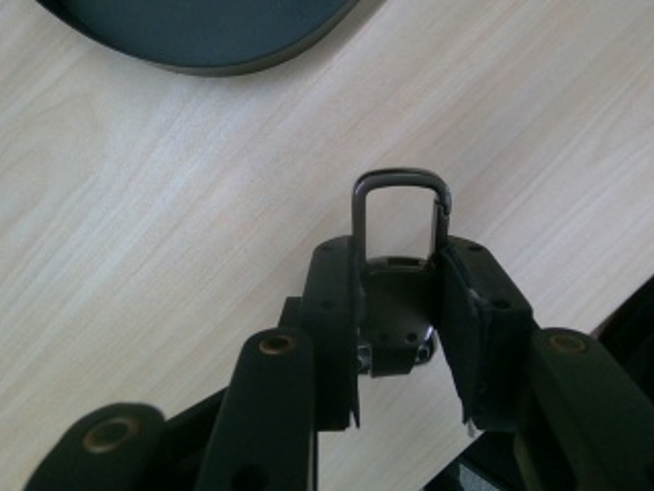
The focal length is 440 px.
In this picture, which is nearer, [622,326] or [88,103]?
[88,103]

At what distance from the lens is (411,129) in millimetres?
200

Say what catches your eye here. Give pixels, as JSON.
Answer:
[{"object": "small black key holder", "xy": [393, 316]}]

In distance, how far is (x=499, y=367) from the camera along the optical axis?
75mm

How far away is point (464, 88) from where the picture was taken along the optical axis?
197 millimetres

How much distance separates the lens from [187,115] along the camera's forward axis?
193 millimetres

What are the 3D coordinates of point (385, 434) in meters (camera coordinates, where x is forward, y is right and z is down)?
(0.235, 0.031, 0.101)

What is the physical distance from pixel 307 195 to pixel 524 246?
11.0 cm

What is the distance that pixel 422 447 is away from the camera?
0.238 m

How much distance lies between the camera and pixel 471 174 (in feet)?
0.675

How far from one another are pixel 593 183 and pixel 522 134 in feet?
0.150

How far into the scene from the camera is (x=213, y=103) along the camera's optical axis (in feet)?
0.633

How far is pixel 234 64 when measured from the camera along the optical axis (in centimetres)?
16.3

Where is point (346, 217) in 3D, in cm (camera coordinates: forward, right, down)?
(20.7, 0.9, -1.3)

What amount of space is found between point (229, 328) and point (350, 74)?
13.0 cm

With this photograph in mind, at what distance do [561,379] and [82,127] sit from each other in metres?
0.202

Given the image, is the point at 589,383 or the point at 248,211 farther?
the point at 248,211

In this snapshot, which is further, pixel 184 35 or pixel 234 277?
pixel 234 277
